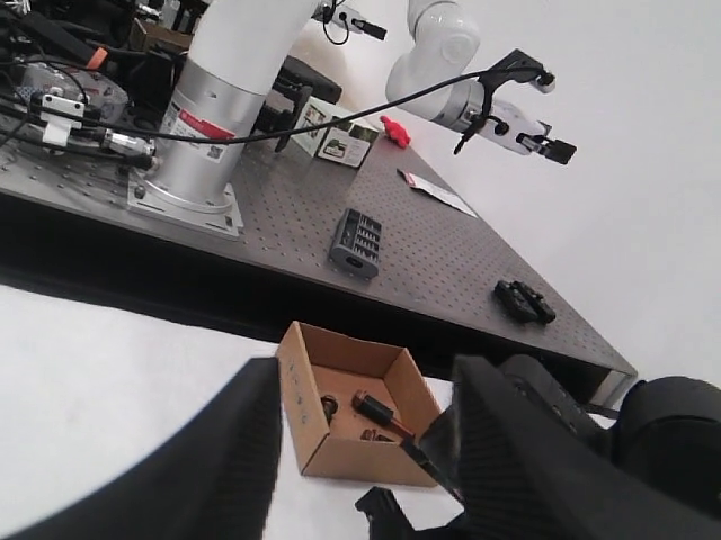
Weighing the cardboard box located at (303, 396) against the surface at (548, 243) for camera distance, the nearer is the cardboard box located at (303, 396).
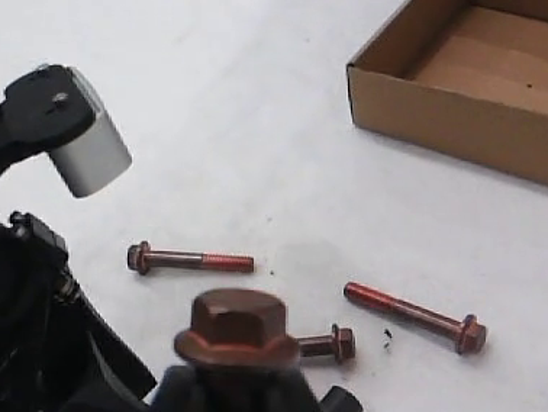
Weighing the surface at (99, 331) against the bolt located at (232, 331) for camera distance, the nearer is the bolt located at (232, 331).
